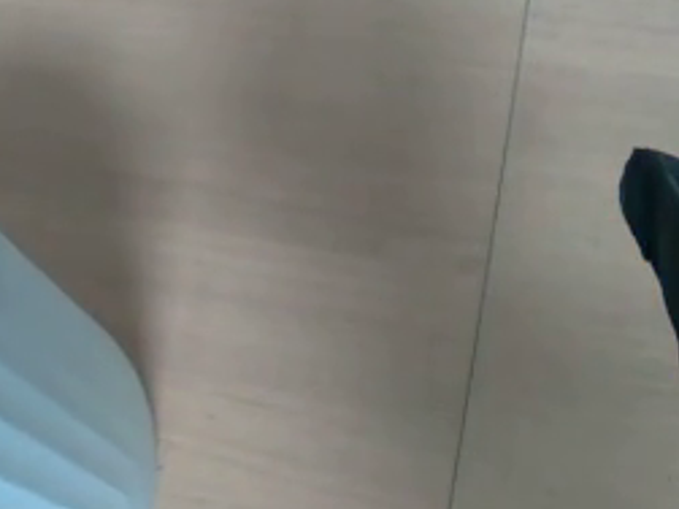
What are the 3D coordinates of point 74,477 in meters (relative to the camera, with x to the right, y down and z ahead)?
(-0.090, 0.075, 0.297)

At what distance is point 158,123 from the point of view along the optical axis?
0.470 m

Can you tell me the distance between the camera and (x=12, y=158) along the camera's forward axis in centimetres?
46.7

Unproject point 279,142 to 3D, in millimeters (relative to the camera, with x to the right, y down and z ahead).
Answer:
(-32, -59, 460)

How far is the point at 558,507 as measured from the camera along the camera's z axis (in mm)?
377

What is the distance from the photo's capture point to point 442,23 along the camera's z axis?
48.9cm

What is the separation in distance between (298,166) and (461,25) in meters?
0.123

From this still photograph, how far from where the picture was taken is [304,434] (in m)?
0.393

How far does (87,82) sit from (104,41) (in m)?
0.030

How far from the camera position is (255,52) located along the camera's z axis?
1.598 ft

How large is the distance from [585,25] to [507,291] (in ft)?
0.537

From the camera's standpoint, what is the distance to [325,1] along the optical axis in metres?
0.501

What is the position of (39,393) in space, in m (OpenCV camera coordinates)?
(-0.092, 0.043, 0.266)

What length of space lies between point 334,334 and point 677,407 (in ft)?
0.479

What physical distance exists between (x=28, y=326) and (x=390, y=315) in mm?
195

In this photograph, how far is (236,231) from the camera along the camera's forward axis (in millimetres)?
438

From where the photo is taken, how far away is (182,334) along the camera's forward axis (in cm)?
41.6

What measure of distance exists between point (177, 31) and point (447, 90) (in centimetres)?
15.8
